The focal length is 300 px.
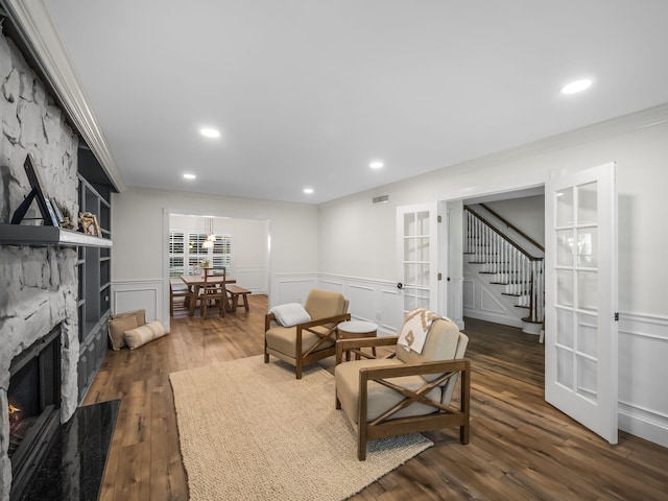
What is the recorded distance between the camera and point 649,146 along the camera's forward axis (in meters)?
2.23

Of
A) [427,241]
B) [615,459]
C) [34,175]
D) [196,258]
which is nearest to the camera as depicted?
[34,175]

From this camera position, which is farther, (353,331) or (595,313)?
(353,331)

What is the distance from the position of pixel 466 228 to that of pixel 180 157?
18.6ft

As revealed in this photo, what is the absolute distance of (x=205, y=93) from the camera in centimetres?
200

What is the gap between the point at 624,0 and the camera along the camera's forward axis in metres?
1.26

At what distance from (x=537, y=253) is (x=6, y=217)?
6934 millimetres

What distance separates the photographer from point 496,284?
5.84m

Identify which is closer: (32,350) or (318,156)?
(32,350)

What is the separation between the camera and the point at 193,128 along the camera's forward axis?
2580 mm

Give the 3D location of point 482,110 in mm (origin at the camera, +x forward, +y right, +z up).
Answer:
(2238, 1121, 1058)

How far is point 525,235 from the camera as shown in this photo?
5.68 meters

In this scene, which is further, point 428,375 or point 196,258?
point 196,258

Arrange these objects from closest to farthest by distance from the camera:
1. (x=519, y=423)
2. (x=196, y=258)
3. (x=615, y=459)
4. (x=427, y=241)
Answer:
(x=615, y=459) → (x=519, y=423) → (x=427, y=241) → (x=196, y=258)

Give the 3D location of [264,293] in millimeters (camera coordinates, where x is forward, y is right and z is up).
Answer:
(9594, -2242, -1399)

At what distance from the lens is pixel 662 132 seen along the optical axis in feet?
7.13

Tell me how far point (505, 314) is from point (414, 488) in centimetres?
487

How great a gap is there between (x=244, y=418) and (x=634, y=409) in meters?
3.05

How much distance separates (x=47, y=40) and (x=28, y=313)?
4.48ft

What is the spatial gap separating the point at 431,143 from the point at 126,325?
15.4 ft

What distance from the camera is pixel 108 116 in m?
2.36

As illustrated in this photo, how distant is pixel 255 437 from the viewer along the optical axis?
7.18 feet

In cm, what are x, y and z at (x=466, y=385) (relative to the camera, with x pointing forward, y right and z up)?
(213, 95, -97)
